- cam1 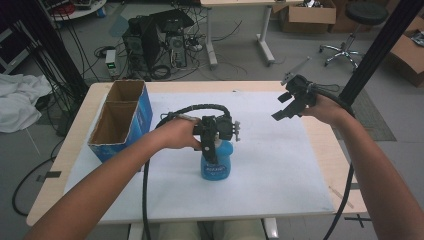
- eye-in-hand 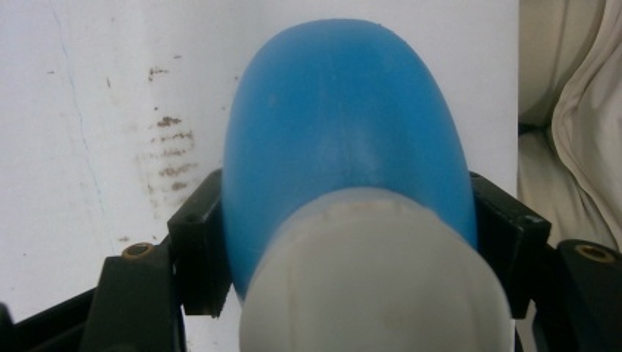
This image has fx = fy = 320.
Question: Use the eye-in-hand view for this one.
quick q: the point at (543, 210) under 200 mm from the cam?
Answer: No

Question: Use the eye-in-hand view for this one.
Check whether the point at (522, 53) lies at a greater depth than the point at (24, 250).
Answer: Yes

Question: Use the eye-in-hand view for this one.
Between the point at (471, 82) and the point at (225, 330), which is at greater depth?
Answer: The point at (225, 330) is more distant.

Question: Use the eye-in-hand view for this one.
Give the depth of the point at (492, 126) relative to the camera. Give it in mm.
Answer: Its depth is about 217 mm.

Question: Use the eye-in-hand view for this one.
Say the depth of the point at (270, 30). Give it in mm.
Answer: Looks like 208 mm.

